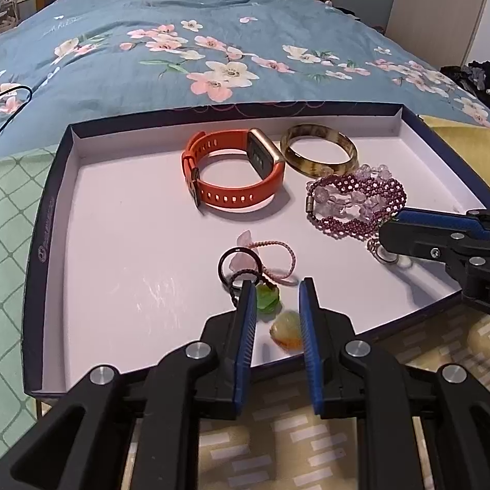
Operator: Judging by the image, how wide do you think the orange smartwatch located at (265, 158) is?
[a] 63 mm [b] 114 mm
Robot: a
Operator: Could you tell me how far apart the orange smartwatch located at (265, 158) and the tray located at (122, 277) really are?
[a] 116 mm [b] 71 mm
Robot: a
Operator: At what distance from the camera does the orange smartwatch located at (265, 158) appear?
[a] 47 mm [b] 22 mm [c] 99 mm [d] 207 mm
Robot: d
